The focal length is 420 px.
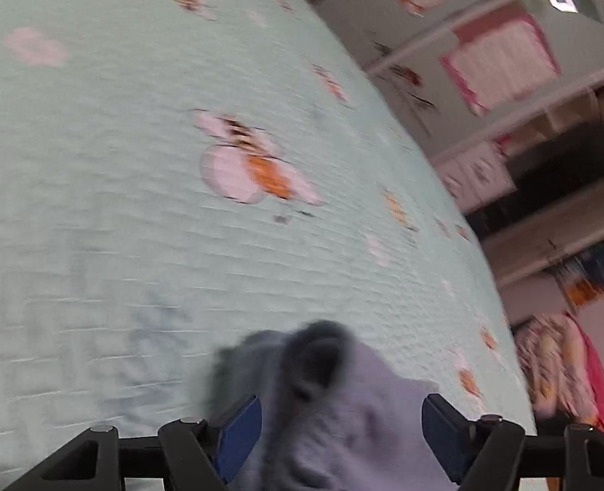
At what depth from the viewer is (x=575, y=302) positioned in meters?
2.507

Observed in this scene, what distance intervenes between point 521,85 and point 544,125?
20.15 inches

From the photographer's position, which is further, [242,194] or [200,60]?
[200,60]

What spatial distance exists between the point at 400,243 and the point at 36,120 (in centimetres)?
62.6

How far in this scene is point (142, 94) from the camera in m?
0.322

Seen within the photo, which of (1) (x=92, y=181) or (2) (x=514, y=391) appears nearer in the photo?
(1) (x=92, y=181)

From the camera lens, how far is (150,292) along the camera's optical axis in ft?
0.769

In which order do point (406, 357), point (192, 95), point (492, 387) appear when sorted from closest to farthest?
point (192, 95) → point (406, 357) → point (492, 387)

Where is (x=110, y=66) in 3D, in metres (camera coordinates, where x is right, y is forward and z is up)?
(-0.163, 0.300, 0.154)

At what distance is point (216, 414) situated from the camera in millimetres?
224

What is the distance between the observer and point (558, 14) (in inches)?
72.13

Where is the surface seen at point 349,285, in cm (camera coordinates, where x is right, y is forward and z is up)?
(5.3, 46.1, -4.5)

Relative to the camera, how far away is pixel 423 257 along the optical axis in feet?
2.690

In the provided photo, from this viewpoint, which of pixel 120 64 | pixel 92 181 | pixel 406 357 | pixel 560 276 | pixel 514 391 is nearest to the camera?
pixel 92 181

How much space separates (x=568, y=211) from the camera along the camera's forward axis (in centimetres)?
298.0

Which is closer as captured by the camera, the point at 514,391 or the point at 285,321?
the point at 285,321

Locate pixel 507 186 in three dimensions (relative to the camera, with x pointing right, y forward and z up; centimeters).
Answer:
(133.2, 247.1, 42.1)

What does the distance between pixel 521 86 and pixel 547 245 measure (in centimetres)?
124.7

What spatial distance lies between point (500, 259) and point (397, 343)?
292.1cm

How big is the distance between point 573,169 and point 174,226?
5.034m

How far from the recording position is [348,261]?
0.494 metres

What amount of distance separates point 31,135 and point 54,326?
12.1 cm

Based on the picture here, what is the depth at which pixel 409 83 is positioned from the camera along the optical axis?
2.272 m
